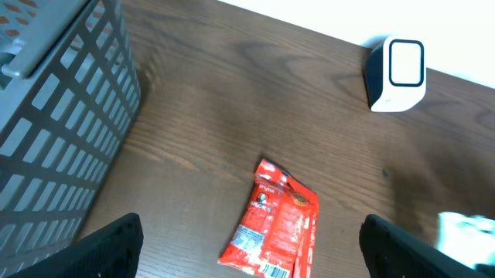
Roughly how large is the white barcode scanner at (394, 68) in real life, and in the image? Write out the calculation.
Actual span ≈ 13.8 cm
Edges: (394, 37), (394, 111)
Span in pixels = 111 − 37 = 74 px
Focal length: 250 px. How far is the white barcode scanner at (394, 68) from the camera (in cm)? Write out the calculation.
Depth = focal length × actual span ÷ span in pixels = 250 × 13.8 ÷ 74 = 46.6 cm
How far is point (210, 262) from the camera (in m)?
0.375
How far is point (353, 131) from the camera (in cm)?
48.0
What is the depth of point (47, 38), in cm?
15.7
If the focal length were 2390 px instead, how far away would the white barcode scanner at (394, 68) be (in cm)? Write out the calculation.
Depth = focal length × actual span ÷ span in pixels = 2390 × 13.8 ÷ 74 = 445.7 cm
